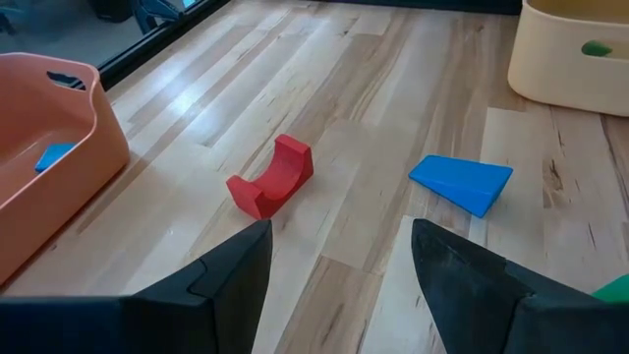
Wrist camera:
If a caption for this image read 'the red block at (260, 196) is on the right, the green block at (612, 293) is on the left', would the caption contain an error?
yes
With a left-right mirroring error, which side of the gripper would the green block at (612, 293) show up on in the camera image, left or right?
left
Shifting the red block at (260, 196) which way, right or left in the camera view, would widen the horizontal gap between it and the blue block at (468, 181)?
left
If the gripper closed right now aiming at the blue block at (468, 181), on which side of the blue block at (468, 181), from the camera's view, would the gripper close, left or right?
left
